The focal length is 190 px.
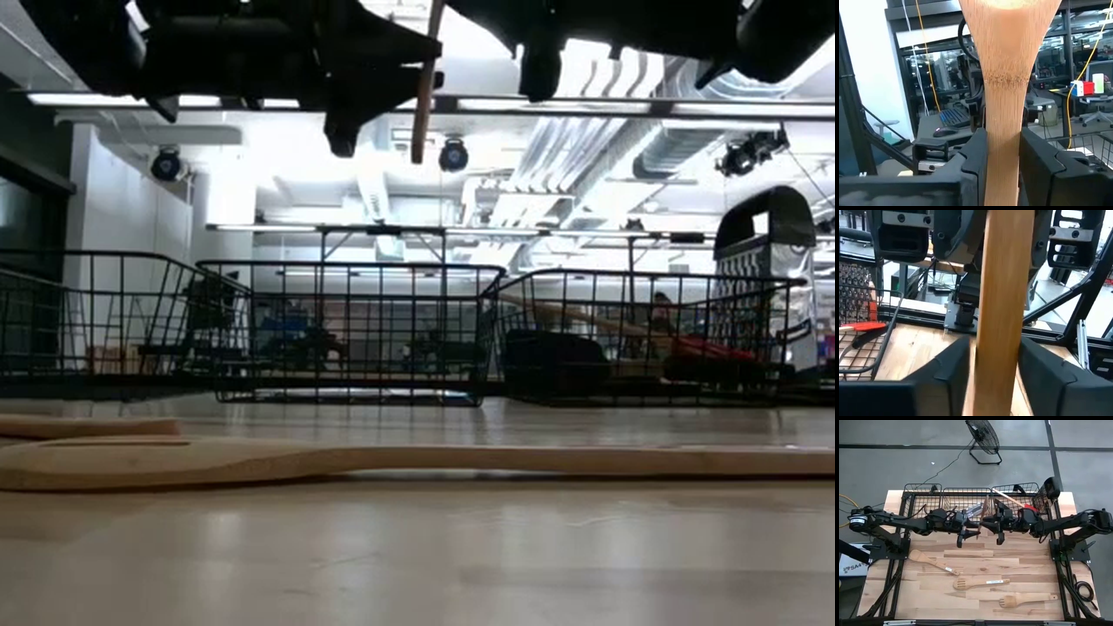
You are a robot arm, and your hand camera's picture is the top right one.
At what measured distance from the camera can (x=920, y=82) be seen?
3.67 metres

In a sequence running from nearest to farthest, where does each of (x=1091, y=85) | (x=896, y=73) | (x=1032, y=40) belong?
(x=1032, y=40) < (x=1091, y=85) < (x=896, y=73)

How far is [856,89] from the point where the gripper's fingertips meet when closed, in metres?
0.58

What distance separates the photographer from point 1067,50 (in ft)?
11.13

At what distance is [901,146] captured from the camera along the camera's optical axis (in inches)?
132.42

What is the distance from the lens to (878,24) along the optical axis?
3348 mm

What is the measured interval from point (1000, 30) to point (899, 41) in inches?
154.17

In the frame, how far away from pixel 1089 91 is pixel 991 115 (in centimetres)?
234.5

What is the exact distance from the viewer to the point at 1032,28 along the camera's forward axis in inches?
3.17

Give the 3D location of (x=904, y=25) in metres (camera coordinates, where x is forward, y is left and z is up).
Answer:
(3.495, 1.318, 1.430)

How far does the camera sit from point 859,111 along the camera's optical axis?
1.829 feet

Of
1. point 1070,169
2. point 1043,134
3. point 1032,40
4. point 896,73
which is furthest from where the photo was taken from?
point 896,73

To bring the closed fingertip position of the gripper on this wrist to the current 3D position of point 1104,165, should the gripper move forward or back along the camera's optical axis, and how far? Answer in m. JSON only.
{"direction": "forward", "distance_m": 0.451}

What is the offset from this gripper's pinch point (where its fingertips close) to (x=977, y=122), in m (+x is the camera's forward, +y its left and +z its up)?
(0.214, 0.015, -0.015)

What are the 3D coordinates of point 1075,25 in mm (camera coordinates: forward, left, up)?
(3332, -1858, 1441)

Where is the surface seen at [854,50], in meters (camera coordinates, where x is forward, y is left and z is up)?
(3.195, 2.043, 0.888)

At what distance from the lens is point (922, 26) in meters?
3.39

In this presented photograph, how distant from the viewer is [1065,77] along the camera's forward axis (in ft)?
11.23

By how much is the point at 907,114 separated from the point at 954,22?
1.97 metres

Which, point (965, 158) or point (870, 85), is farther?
point (870, 85)

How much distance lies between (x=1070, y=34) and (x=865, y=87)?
12.487ft

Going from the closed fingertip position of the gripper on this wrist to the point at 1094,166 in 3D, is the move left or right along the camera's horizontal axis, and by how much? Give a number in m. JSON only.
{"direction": "right", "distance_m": 0.363}

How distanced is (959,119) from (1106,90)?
1.91 metres

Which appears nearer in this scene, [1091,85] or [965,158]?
[965,158]

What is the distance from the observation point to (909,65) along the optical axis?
363.6 centimetres

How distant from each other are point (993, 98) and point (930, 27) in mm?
3748

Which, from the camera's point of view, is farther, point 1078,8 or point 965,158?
point 1078,8
